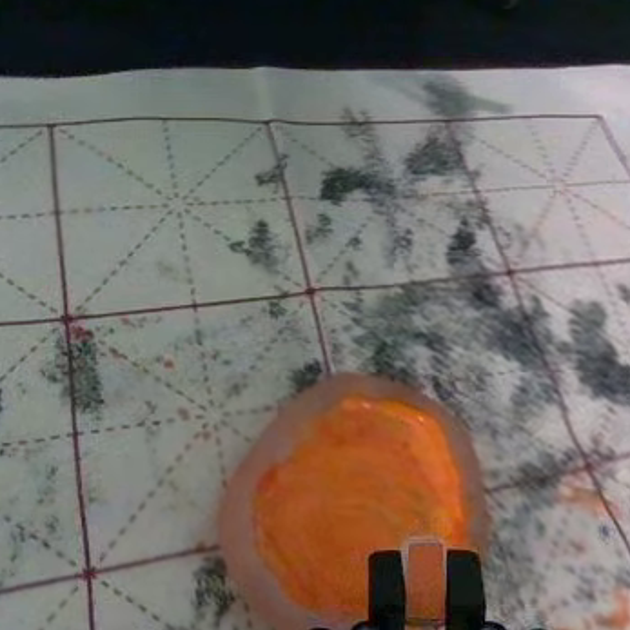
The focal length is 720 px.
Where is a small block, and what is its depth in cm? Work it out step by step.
Location: (425, 578)
Opposite edges: (425, 541), (425, 623)
Size in pixels = 623 - 541 = 82 px
True size: about 1.7 cm
Distance from the camera = focal length * true size / size in pixels = 720 * 1.7 / 82 = 14.9 cm
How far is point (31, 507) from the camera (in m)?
0.24
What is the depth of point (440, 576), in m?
0.15
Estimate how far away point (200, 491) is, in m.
0.26
